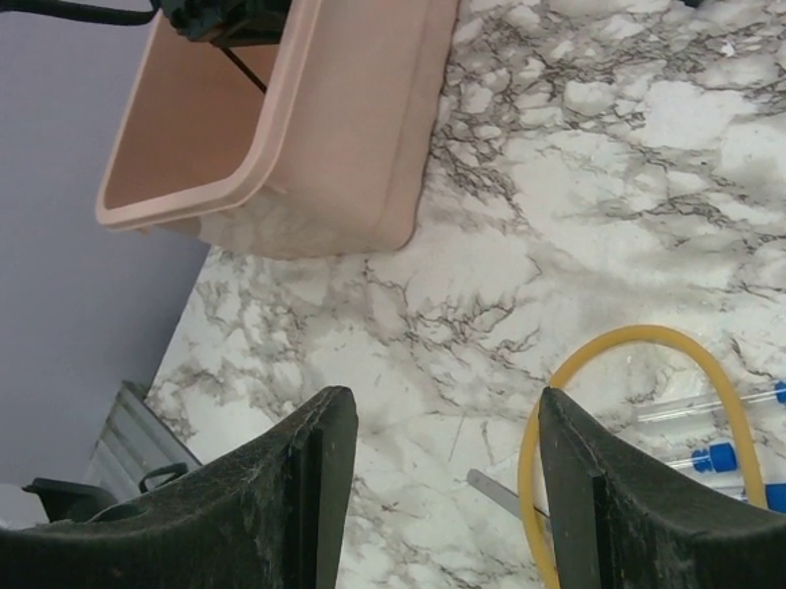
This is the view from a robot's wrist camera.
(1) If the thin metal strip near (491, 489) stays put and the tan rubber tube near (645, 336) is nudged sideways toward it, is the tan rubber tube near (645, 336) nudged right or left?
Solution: Left.
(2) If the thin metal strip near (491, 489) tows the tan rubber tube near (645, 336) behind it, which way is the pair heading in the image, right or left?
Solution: Left.
